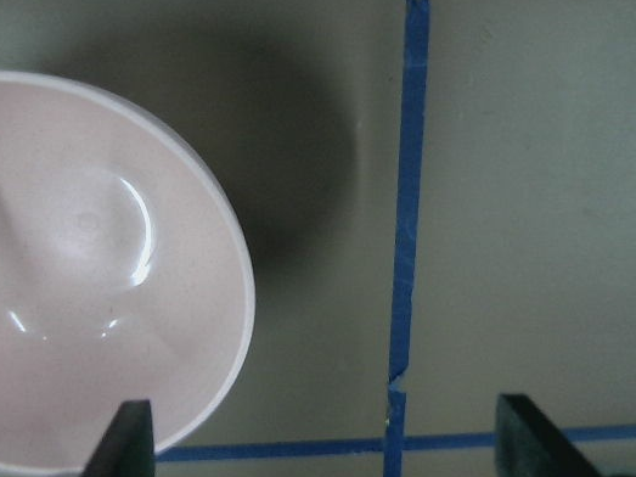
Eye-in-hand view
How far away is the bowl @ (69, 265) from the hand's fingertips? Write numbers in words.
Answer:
One hundred forty-seven millimetres.
